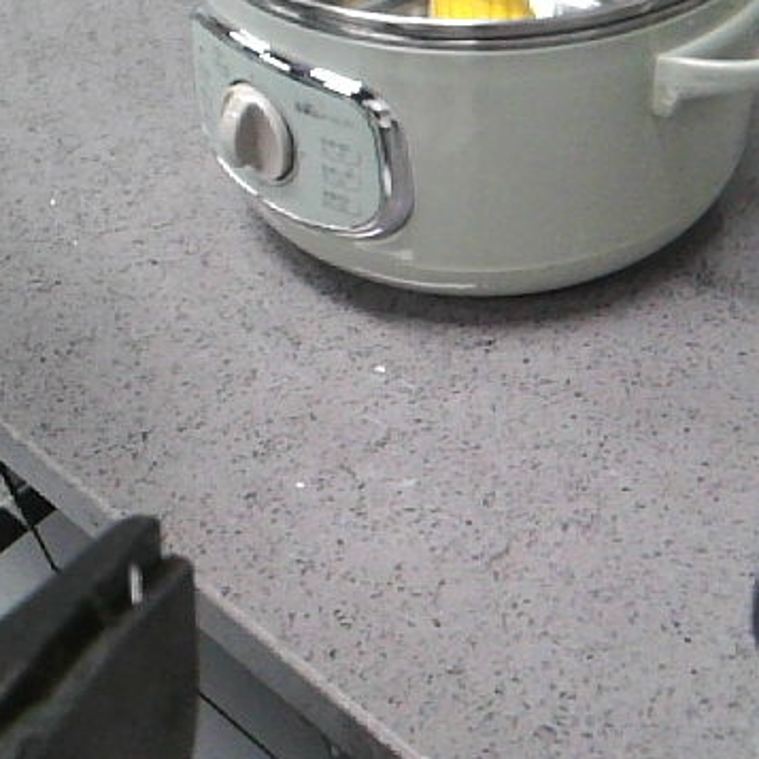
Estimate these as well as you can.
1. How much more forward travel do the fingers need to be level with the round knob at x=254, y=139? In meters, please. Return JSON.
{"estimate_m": 0.296}
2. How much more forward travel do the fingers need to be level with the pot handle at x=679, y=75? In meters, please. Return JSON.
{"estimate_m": 0.273}
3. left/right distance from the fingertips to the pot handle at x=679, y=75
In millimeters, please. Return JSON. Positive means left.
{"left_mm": -76}
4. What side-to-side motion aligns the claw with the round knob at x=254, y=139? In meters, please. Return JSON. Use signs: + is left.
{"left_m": 0.079}
